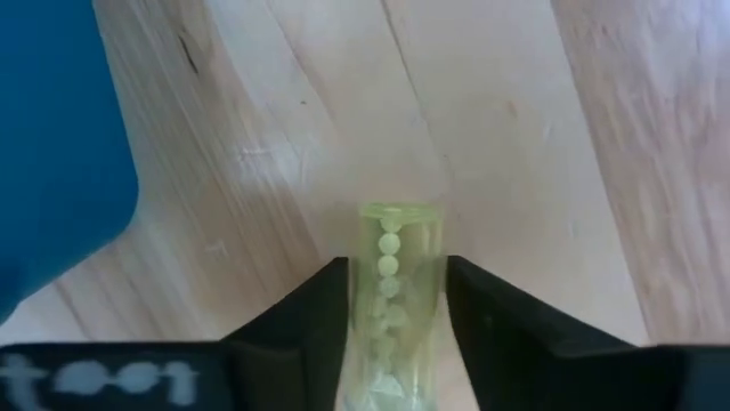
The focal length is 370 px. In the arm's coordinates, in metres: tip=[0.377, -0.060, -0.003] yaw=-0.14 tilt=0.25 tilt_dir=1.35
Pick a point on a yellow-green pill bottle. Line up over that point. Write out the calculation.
Yellow-green pill bottle: at (392, 303)
Spot straight below the gripper: (402, 273)
Offset right in the image ≈ -0.003 m
Offset up in the image ≈ -0.009 m
Image right, in the arm's axes = (cos(yaw), sin(yaw)) = (cos(-0.14), sin(-0.14)) = (0.990, -0.140)
Image up, in the arm's axes = (-sin(yaw), cos(yaw)) = (0.140, 0.990)
Move = offset right × image right + offset up × image up = -0.003 × (0.990, -0.140) + (-0.009) × (0.140, 0.990) = (-0.004, -0.008) m
Target = tip + move = (0.377, -0.060) + (-0.004, -0.008) = (0.373, -0.068) m
Distance to move = √((-0.004)² + (-0.008)²) = 0.009 m
Lined up already (within 0.02 m)? 0.009 < 0.02, so yes
